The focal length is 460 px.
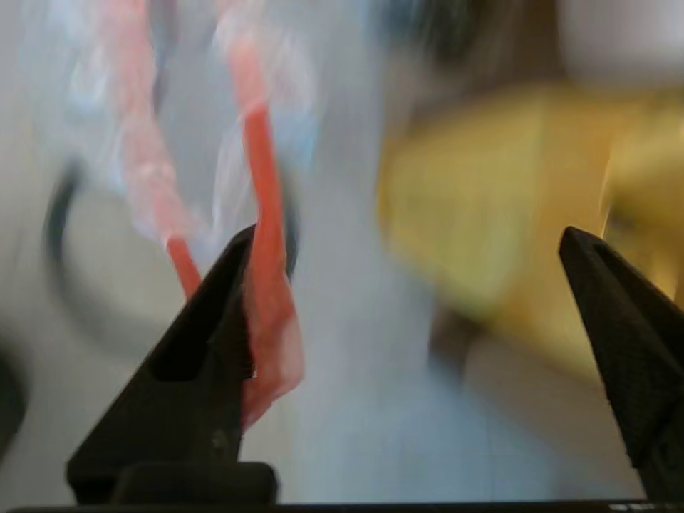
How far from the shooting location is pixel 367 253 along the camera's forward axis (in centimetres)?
60.9

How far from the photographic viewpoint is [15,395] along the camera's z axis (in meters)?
0.494

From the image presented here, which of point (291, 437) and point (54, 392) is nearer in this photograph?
point (54, 392)

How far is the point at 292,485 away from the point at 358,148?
451 millimetres

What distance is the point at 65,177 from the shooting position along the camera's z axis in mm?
488

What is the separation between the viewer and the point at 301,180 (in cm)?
56.7

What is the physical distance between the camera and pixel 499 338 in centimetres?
53.5

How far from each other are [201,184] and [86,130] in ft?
0.395

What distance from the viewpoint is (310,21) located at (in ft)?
1.789

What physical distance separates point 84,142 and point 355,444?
49.4 cm

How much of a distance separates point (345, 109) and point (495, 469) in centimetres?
60.5

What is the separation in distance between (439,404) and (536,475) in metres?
0.251

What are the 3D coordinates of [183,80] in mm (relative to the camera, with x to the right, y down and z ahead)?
(-171, -191, 515)

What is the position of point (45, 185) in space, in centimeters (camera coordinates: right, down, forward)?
(-29.6, -7.1, 48.6)

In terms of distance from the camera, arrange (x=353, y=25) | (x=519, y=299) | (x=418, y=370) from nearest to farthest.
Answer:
(x=519, y=299) → (x=353, y=25) → (x=418, y=370)

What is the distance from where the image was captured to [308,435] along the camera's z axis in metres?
0.613

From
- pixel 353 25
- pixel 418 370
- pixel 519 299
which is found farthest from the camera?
pixel 418 370

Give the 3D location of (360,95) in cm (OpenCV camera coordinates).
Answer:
(2.4, -20.1, 57.6)

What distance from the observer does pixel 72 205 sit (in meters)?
0.494

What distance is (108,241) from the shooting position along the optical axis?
0.510 metres

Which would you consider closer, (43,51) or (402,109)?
(43,51)

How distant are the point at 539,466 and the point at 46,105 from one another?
85.5 cm

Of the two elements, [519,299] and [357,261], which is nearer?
[519,299]
